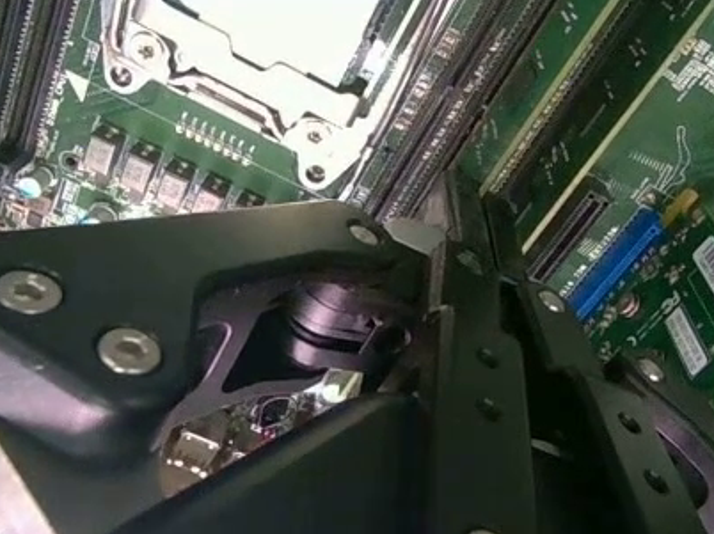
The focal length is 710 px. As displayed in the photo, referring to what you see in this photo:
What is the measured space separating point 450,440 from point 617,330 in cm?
11.8

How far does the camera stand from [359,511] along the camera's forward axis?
72 mm

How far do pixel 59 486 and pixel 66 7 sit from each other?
144 millimetres

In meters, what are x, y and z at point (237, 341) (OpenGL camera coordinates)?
(-0.017, -0.011, -0.104)

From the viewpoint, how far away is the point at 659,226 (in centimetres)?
18.2

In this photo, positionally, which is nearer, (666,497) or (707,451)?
(666,497)

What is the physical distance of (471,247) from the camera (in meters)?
0.137

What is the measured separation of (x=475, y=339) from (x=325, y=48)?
0.098m

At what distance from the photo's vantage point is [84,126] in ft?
0.644

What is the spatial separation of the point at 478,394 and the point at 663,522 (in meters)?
0.025

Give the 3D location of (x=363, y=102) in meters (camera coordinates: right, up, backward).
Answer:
(0.002, 0.042, -0.179)

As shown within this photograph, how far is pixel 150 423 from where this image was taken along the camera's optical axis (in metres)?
0.072

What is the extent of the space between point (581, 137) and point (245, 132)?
88 mm

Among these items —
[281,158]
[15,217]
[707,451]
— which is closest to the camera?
[707,451]

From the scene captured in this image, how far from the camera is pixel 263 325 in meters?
0.112

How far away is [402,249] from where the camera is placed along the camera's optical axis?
0.419ft

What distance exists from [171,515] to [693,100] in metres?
0.161

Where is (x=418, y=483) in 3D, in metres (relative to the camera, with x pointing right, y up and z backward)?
(0.006, -0.022, -0.073)

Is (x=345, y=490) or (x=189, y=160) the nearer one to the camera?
(x=345, y=490)

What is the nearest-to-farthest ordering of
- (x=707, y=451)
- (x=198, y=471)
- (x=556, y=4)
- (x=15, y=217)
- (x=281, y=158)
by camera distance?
(x=707, y=451) → (x=556, y=4) → (x=281, y=158) → (x=15, y=217) → (x=198, y=471)

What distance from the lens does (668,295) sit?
0.166 metres

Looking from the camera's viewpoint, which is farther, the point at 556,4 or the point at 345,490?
the point at 556,4

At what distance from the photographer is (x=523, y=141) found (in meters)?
0.171
